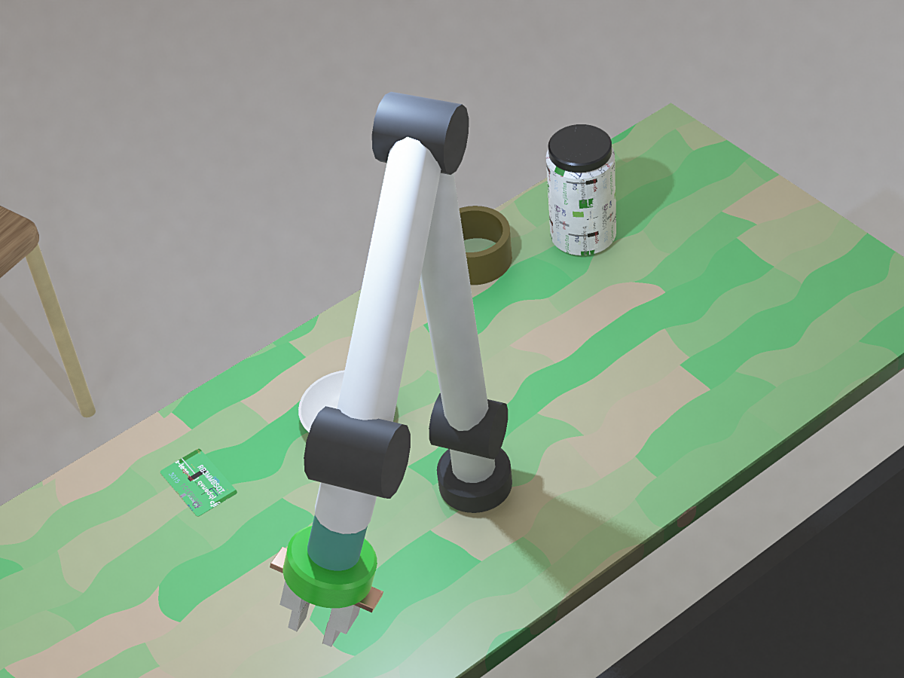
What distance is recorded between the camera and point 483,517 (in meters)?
1.937

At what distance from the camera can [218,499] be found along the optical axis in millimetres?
1983

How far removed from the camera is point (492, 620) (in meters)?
1.842

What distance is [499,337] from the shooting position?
6.961 ft

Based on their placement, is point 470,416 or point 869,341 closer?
point 470,416

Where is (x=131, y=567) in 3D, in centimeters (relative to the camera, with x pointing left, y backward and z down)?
(35.1, -192.8, 25.0)

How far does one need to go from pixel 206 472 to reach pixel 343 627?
0.525 m

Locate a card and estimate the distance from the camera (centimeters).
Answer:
[198, 482], 200.3 centimeters

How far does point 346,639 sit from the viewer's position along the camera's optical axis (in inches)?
72.45

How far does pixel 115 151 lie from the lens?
149.95 inches

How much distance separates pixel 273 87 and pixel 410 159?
8.054ft

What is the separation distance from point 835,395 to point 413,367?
49.4 centimetres

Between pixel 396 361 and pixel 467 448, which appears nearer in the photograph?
pixel 396 361

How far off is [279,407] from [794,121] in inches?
76.42

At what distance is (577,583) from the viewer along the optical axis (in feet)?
6.121

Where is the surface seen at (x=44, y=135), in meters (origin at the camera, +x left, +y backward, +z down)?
(0.895, -3.866, -0.445)

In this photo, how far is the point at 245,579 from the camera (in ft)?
6.248

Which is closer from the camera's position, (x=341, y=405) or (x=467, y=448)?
(x=341, y=405)
